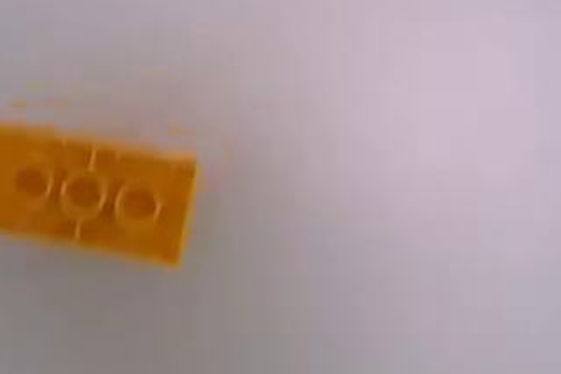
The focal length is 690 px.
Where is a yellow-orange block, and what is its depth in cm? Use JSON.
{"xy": [46, 186], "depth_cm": 19.8}
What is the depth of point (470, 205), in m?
0.218
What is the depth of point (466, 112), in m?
0.219
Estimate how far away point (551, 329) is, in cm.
21.7
